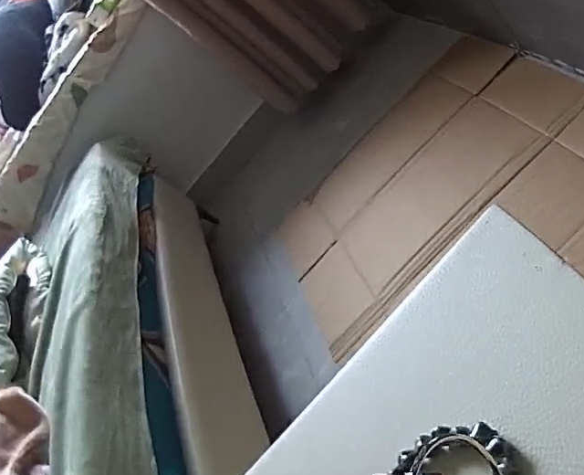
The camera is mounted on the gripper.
Estimate the distance from the camera to the point at <26, 31>. Tell me briefly.
Roughly 179 cm from the viewpoint.
What's the as-the-crow-flies distance from the point at <459, 13> to the point at <166, 275>? Tell me briefly.
Roughly 85 cm.
Next, the distance between the point at <26, 31> and the point at <57, 458>. Tell me briefly.
approx 172 cm
farther from camera: the point at <242, 439> than the point at <166, 275>? True or false?
False
Is the distance from the camera to the point at <234, 252> greater than the distance to the point at <57, 458>? True or false?
True
Tell me how far into the scene the point at <154, 274> sits, measured from the camera. Tell me briefly.
Close to 112 cm.
What's the distance to the point at <459, 13> from the camera position? Tell me briefly.
Maybe 118 cm.
